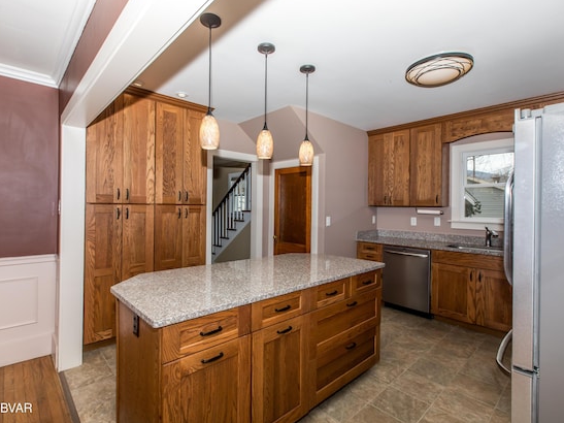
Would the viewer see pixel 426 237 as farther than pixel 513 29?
Yes

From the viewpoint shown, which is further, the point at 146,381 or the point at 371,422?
the point at 371,422

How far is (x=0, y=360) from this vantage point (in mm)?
2519

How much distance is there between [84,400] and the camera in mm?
2123

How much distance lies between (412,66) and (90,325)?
358cm

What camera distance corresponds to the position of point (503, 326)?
3175 mm

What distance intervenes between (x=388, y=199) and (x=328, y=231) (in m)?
1.08

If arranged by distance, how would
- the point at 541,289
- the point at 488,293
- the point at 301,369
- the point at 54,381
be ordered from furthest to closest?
1. the point at 488,293
2. the point at 54,381
3. the point at 301,369
4. the point at 541,289

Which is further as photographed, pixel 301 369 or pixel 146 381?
pixel 301 369

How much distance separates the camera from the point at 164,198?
10.2 feet

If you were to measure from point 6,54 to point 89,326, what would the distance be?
93.0 inches

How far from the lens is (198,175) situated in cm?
337

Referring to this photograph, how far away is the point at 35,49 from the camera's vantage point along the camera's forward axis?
2.17 meters

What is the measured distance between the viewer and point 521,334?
1.09m

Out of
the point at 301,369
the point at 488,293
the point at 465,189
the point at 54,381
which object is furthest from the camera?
the point at 465,189

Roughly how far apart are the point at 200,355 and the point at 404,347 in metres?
2.39

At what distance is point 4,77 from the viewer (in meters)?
2.49

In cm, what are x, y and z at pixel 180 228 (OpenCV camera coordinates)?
(-113, 19, 325)

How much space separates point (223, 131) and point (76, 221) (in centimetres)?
210

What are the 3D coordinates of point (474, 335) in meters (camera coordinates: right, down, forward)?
(2.15, 1.39, 3.33)

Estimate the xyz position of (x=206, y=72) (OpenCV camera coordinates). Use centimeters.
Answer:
(-66, -120, 252)

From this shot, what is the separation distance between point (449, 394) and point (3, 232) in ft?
12.8

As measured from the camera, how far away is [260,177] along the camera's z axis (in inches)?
179
